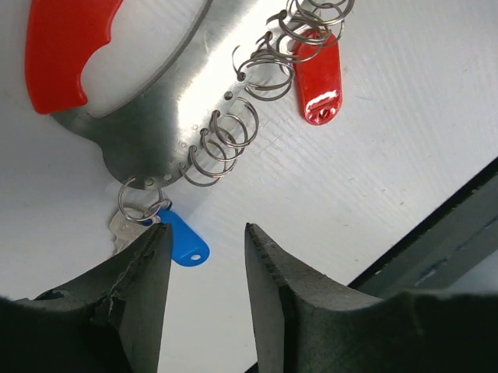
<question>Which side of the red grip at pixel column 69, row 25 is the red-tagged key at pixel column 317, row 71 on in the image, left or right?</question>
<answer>right</answer>
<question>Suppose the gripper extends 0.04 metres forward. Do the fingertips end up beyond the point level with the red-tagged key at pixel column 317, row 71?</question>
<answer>no</answer>
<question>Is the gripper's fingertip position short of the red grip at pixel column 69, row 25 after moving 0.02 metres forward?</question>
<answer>yes</answer>
